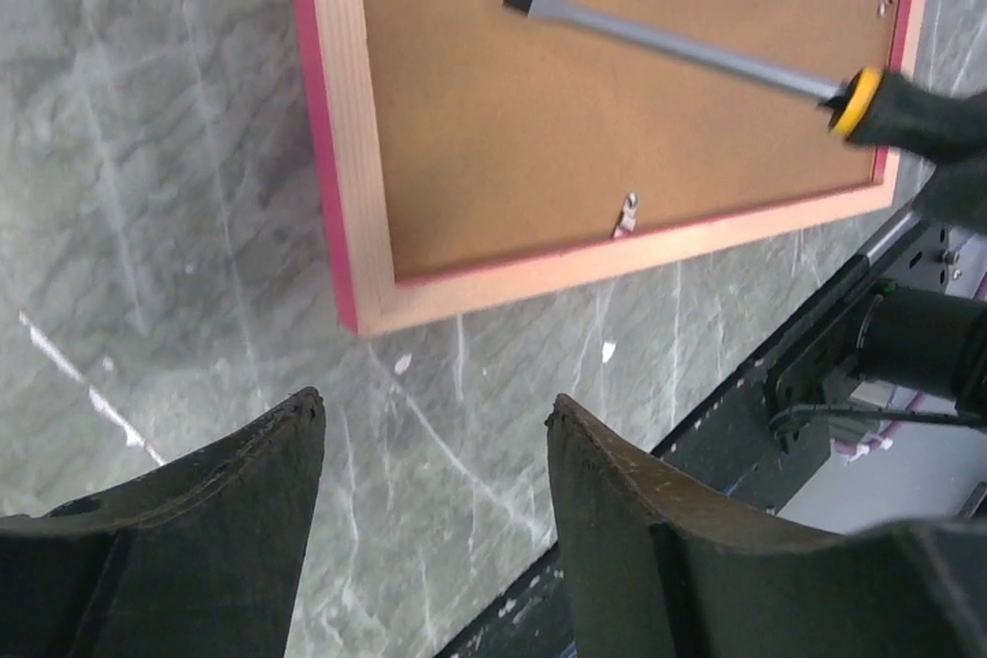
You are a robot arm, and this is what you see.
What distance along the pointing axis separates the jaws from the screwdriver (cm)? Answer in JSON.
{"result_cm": 5.2}

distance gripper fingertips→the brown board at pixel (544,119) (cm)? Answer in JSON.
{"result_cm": 12.3}

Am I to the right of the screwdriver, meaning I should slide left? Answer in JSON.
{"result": false}

